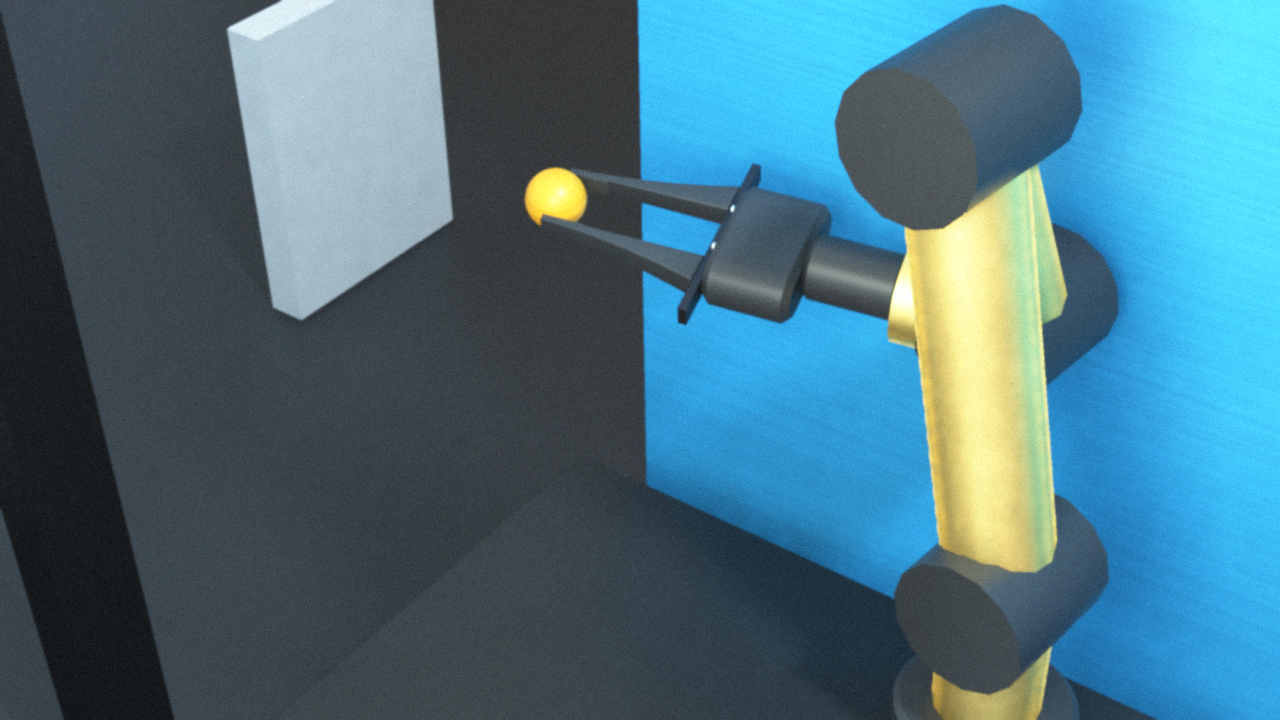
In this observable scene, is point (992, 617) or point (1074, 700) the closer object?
point (992, 617)

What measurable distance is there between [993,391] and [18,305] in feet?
3.69

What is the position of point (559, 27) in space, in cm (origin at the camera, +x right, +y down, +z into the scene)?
(-17.2, -71.2, 386.6)

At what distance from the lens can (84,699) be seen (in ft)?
6.64

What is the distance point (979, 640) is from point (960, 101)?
12.66 inches

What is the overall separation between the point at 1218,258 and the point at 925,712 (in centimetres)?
32.1

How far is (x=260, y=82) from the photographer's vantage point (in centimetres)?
273.7

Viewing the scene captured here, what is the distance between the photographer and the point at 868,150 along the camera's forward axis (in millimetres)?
897

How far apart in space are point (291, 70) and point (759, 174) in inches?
68.44

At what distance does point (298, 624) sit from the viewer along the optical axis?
2.42 m

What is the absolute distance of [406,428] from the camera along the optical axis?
9.058 feet

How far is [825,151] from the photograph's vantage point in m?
1.19

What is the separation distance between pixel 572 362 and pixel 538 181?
5.702ft

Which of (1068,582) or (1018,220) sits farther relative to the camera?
(1068,582)

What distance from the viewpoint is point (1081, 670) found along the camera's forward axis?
1.29 meters

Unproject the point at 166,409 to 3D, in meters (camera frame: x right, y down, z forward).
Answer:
(-0.736, 0.077, 2.809)

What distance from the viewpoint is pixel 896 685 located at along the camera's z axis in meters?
1.11

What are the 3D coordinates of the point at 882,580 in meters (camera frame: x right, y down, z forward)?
(0.184, 0.167, 1.367)

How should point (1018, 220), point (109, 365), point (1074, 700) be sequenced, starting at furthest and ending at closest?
point (109, 365) > point (1074, 700) > point (1018, 220)

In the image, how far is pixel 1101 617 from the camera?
4.106ft

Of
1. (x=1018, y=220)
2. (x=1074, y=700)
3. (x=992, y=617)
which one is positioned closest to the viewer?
(x=1018, y=220)

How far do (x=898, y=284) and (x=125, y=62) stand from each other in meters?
3.01

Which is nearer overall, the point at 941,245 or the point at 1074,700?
the point at 941,245
